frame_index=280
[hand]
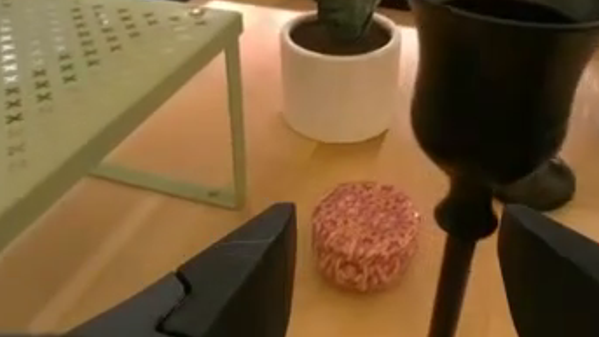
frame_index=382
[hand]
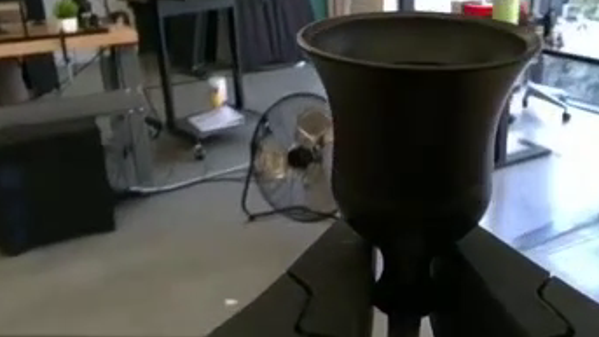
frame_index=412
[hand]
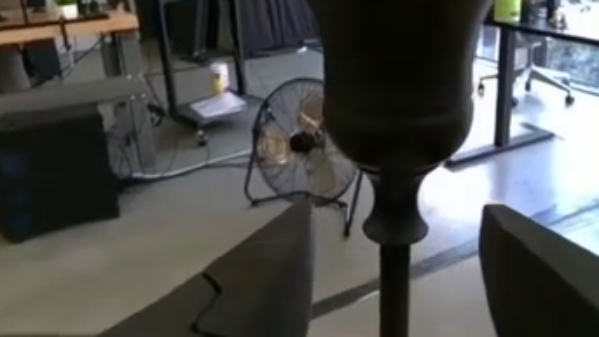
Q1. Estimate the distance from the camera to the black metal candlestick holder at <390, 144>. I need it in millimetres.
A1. 109

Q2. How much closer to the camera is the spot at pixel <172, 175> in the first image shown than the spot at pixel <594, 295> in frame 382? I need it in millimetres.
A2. 1565

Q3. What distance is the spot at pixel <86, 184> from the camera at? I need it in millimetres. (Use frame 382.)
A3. 2472

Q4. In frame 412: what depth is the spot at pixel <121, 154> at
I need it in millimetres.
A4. 2919

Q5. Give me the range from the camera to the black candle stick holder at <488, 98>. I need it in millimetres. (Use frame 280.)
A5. 81

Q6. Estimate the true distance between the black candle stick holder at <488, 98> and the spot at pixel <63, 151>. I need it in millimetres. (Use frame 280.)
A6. 168

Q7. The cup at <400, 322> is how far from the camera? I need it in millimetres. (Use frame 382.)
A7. 92

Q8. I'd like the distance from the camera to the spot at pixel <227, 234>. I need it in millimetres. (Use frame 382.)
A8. 2513

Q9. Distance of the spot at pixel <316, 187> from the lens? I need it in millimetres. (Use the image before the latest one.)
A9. 2514

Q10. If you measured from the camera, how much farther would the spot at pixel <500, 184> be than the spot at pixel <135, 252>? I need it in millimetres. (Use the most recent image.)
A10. 414

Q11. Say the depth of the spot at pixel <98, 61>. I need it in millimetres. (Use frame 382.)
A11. 3008

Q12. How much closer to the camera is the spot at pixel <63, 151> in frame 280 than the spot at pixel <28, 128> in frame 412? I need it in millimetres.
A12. 2080

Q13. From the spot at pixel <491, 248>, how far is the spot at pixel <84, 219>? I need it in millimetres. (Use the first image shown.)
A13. 264

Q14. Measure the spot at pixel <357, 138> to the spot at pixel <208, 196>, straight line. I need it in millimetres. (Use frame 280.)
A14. 124

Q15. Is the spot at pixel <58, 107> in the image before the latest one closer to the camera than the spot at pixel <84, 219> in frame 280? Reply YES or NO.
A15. NO.

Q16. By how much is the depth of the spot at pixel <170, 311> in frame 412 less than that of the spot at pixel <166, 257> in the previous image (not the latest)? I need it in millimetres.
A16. 2275

